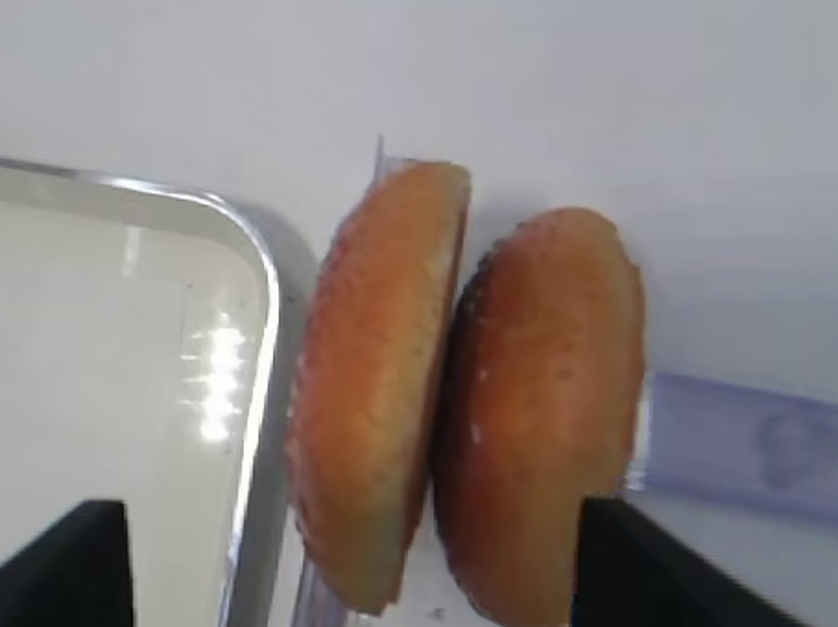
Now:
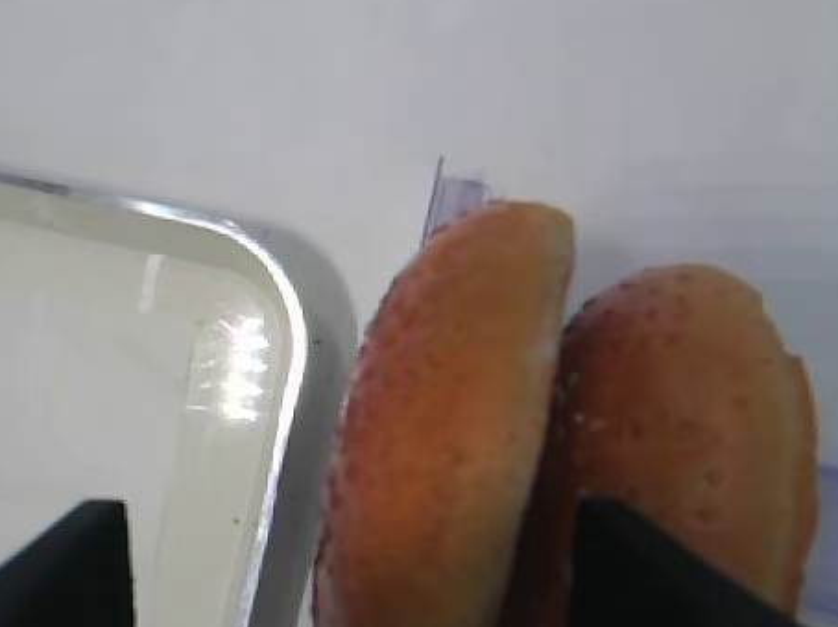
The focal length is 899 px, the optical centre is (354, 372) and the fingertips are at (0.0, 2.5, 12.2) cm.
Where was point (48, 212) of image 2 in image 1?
[46, 193]
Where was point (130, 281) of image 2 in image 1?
[116, 250]
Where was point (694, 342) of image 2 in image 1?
[561, 256]
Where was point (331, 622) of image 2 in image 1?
[301, 474]
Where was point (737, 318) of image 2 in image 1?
[592, 239]
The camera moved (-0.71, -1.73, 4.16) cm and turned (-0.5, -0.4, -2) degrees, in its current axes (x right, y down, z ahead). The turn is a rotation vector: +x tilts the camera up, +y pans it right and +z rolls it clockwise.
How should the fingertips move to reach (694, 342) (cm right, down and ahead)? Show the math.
Match in image 1: (561, 256)
Lens distortion: small
Without the rotation = (561, 256) rotated by (0.5, 0.4, 2) degrees = (572, 255)
Disparity in x = 572 − 694 = -122 px
Pixels from centre = 572 − 354 = 218 px
Depth = (focal length × move right − pixels from centre × move ahead) / disparity = (899 × (-0.71) − 218 × 4.16) / (-122) = (-638.29 − 906.88) / (-122) = -1545.17 / (-122) = 12.7 cm
Right of the camera = (x − centre x) × depth / focal length = (694 − 354) × 12.7 / 899 = 4.8 cm
Down from the camera = (y − centre y) × depth / focal length = (342 − 372) × 12.7 / 899 = -0.4 cm
From the fingertips = (right, down, depth) − fingertips = (4.8, -0.4, 12.7) − (0.0, 2.5, 12.2) = (4.8, -2.9, 0.5) cm
Between the fingers? no
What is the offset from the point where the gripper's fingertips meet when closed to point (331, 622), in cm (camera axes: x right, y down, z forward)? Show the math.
Match in image 1: (301, 474)
Lens distortion: small
Without the rotation = (301, 474) rotated by (0.5, 0.4, 2) degrees = (304, 464)
Disparity in y = 464 − 622 = -158 px
Pixels from centre = 464 − 372 = 92 px
Depth = (focal length × move down − pixels from centre × move ahead) / disparity = (899 × (-1.73) − 92 × 4.16) / (-158) = (-1555.27 − 382.72) / (-158) = -1937.99 / (-158) = 12.3 cm
Right of the camera = (x − centre x) × depth / focal length = (331 − 354) × 12.3 / 899 = -0.3 cm
Down from the camera = (y − centre y) × depth / focal length = (622 − 372) × 12.3 / 899 = 3.4 cm
From the fingertips = (right, down, depth) − fingertips = (-0.3, 3.4, 12.3) − (0.0, 2.5, 12.2) = (-0.3, 0.9, 0.1) cm
Between the fingers? yes
